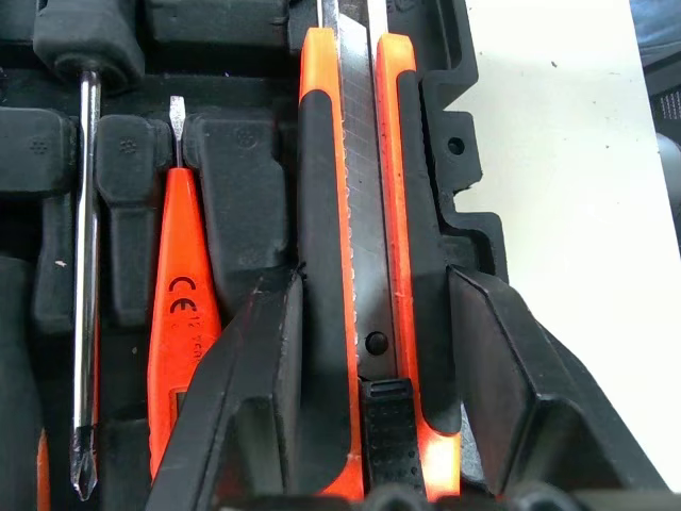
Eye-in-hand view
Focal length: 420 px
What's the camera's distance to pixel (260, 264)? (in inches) The depth is 3.8 in.
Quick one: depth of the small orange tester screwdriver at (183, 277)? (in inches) About 3.7 in.
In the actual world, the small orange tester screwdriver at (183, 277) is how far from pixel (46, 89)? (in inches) Close to 2.4 in.
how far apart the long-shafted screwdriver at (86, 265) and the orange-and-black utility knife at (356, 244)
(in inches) It comes to 2.5 in.
